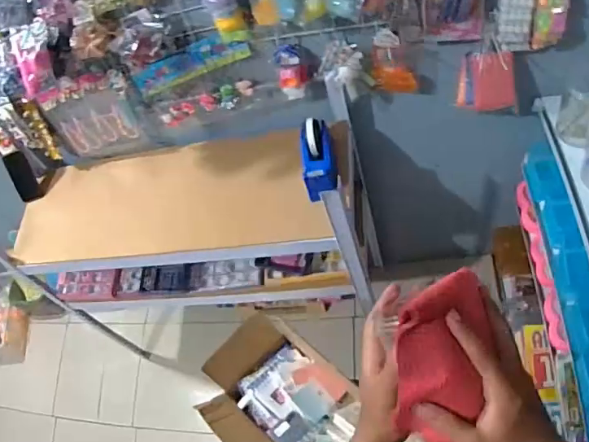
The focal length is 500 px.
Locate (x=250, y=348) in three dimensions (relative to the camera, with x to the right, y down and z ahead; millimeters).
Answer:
(-95, 264, 1024)

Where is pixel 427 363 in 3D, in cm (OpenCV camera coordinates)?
(10.9, 12.0, 39.8)

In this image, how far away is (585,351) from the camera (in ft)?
2.623

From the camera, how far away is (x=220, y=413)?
92.9 centimetres

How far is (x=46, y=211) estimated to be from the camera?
1181 mm

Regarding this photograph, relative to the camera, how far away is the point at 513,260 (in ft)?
4.425

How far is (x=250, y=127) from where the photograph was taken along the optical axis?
112.2cm

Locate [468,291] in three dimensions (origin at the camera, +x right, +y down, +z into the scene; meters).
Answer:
(0.151, 0.062, 0.416)

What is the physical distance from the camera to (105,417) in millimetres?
1636

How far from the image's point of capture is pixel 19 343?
1.819m

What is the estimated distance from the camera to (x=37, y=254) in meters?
1.154

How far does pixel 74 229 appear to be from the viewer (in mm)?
1203
